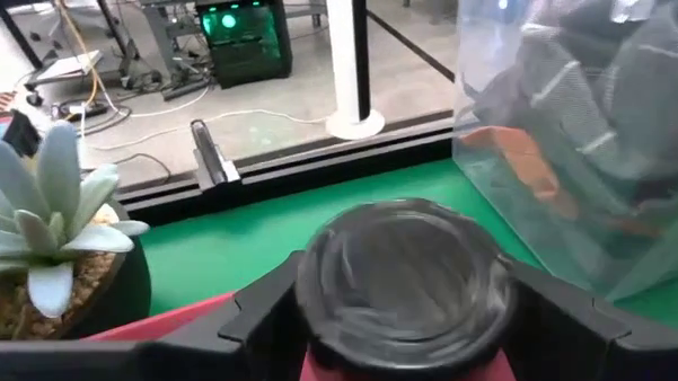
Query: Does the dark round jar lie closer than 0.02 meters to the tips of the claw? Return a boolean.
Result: False
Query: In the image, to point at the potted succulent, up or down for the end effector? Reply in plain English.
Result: Go up.
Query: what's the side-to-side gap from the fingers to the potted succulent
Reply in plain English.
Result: My estimate is 0.110 meters to the left.
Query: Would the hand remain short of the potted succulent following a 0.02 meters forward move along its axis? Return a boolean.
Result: False
